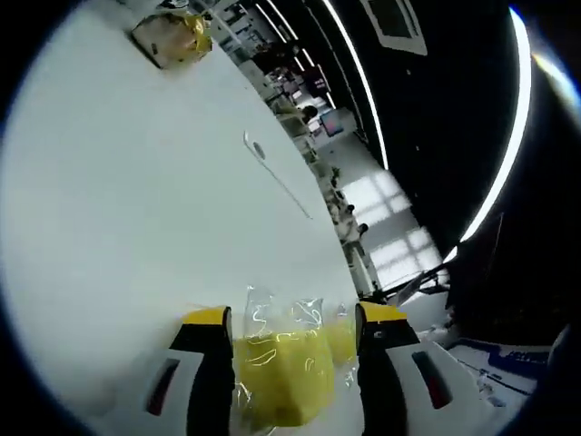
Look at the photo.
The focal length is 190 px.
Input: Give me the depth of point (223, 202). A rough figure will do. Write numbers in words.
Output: Nineteen centimetres.
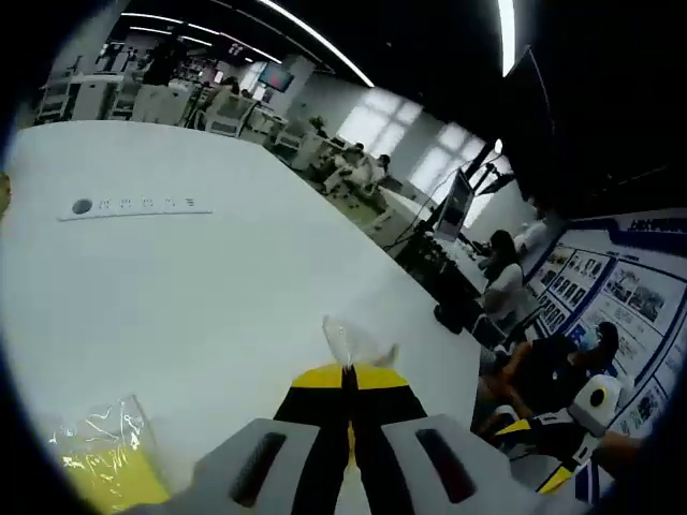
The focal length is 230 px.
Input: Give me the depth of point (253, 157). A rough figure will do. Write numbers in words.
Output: Seventy-two centimetres.
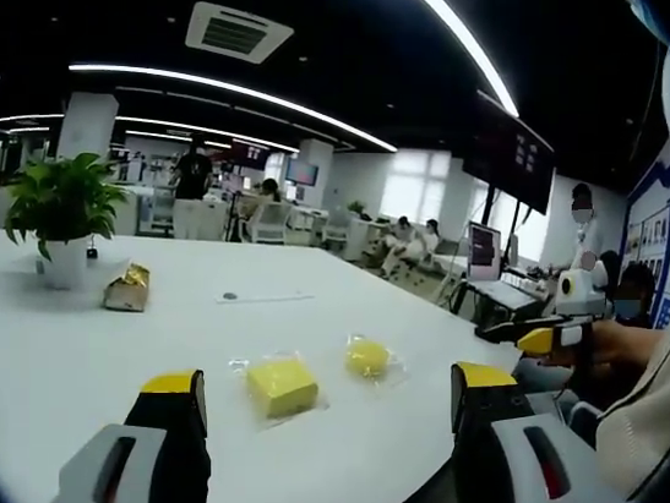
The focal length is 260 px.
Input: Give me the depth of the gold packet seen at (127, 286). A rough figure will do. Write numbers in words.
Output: Forty-one centimetres.
